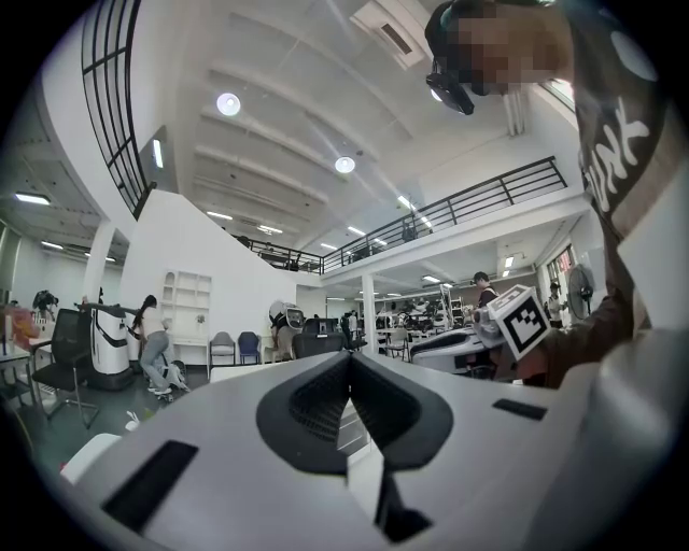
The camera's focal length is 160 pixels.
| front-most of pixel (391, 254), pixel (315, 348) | pixel (315, 348) |
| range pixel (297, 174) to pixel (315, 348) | 4.97 m |
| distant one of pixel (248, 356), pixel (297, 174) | pixel (297, 174) |
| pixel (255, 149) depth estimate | 3.54 m |
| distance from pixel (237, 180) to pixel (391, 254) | 5.35 m |
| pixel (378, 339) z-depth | 4.02 m |
